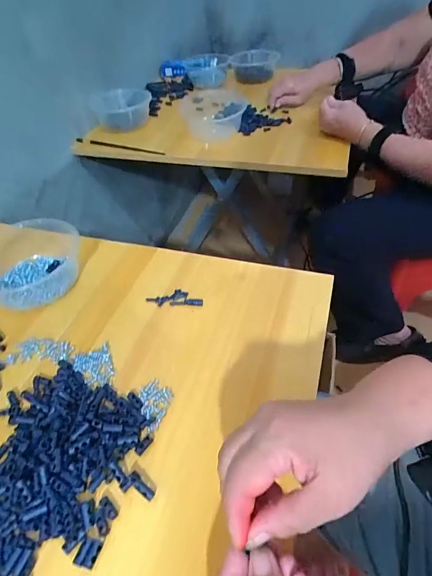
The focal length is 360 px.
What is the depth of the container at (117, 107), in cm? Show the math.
Opposite edges: (91, 109), (149, 109)
Actual span: about 13.0 cm
Span in pixels = 149 - 91 = 58 px
Distance from the camera = focal length * actual span / span in pixels = 360 * 13.0 / 58 = 80.7 cm
